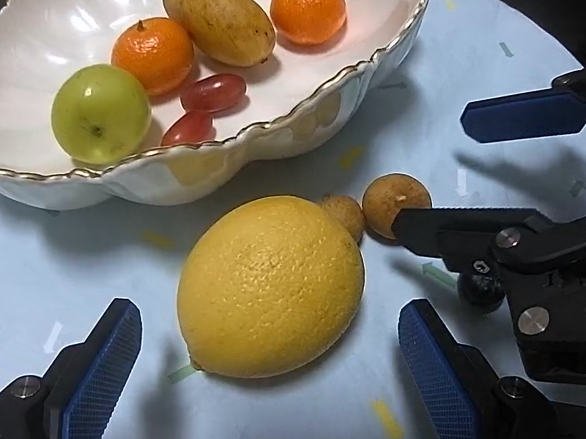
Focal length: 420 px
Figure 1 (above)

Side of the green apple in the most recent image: left.
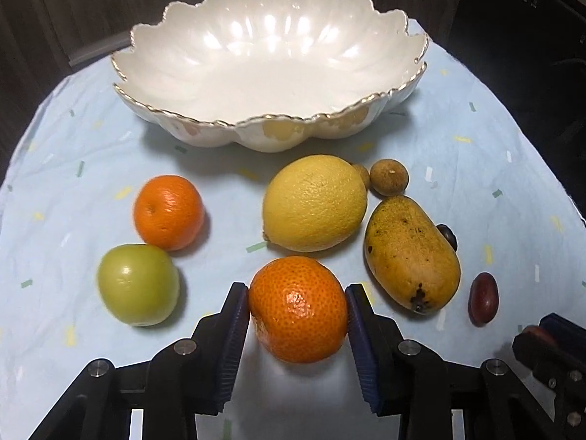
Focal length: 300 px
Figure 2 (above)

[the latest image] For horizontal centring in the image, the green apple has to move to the right.
